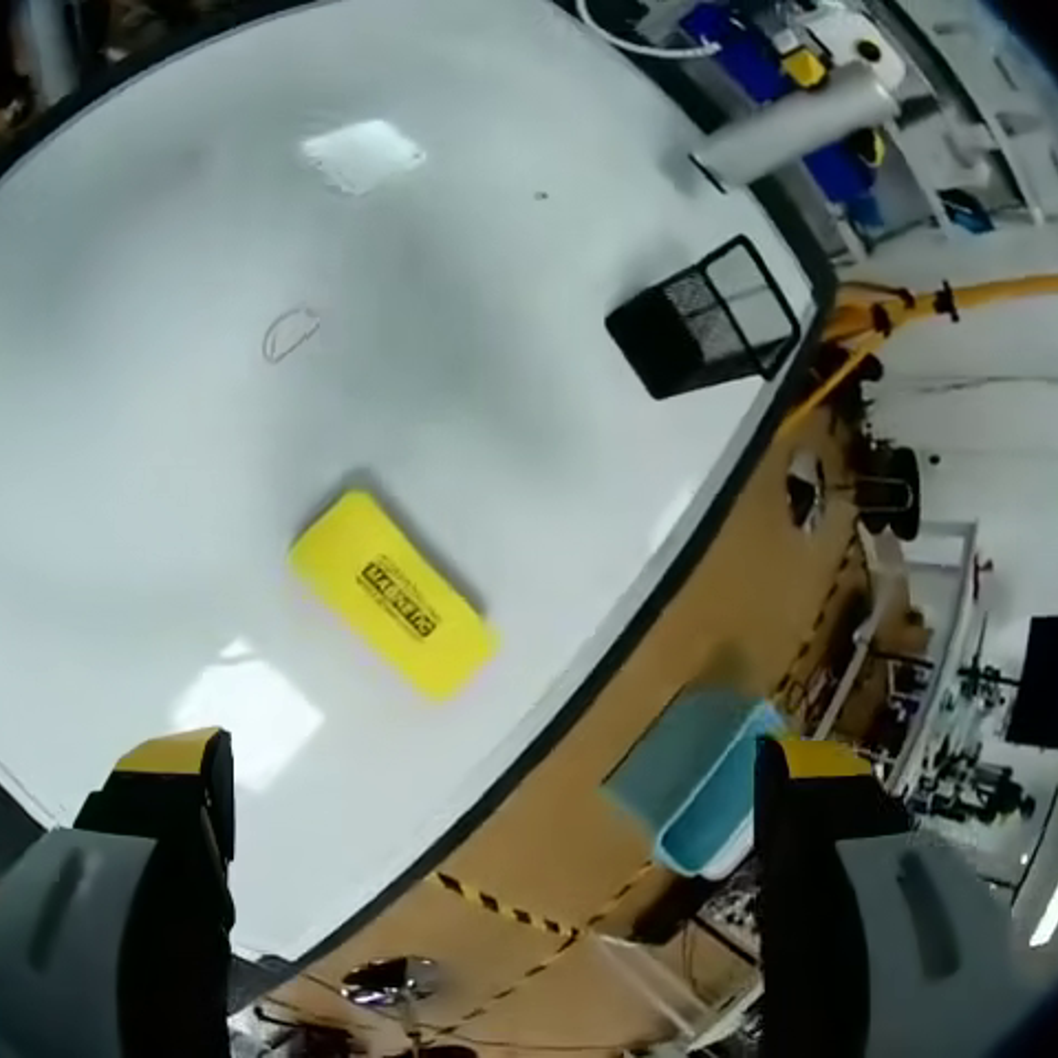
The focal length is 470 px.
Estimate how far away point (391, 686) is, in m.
0.243
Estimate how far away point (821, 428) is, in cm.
174.2
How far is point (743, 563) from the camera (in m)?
1.510
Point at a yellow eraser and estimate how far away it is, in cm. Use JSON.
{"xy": [353, 556], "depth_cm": 21.0}
